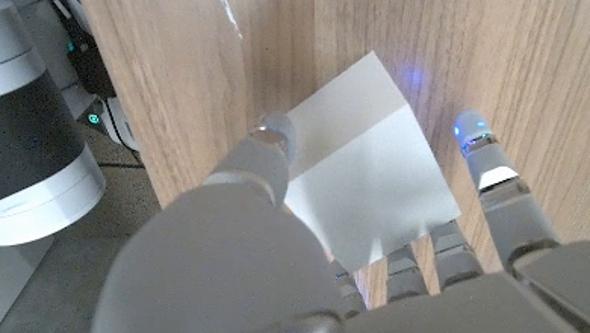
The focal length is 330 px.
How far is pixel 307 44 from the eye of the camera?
0.598 ft

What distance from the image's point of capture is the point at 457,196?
0.232 meters

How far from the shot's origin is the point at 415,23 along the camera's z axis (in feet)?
0.581

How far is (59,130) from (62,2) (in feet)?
1.318

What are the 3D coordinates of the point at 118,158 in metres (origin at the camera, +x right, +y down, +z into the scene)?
(-0.548, -0.016, 1.126)

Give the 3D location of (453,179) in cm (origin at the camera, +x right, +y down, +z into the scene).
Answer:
(11.1, 0.9, 22.5)

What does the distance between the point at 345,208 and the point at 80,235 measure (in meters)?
1.523

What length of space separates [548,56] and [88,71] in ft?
2.721

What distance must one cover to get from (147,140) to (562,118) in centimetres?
25.7

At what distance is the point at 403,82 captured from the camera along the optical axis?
19.2 cm

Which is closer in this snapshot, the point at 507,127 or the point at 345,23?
the point at 345,23

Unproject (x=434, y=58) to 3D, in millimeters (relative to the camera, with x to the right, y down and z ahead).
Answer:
(78, -54, 186)

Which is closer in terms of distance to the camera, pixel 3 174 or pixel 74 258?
pixel 3 174

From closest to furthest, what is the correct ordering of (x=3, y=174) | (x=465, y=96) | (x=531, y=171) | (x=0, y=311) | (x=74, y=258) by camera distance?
(x=465, y=96)
(x=531, y=171)
(x=3, y=174)
(x=0, y=311)
(x=74, y=258)

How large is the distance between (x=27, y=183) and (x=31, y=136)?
0.049 m

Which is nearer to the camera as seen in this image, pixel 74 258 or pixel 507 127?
pixel 507 127

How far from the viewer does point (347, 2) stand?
17.2 cm

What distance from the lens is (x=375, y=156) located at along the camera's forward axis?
13.3cm

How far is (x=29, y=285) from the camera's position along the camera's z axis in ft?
3.979

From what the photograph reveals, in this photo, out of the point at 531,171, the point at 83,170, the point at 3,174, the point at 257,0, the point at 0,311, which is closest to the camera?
the point at 257,0

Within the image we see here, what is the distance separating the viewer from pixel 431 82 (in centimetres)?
19.2

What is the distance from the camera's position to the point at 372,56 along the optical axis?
17.6cm

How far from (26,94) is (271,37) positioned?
0.354 meters
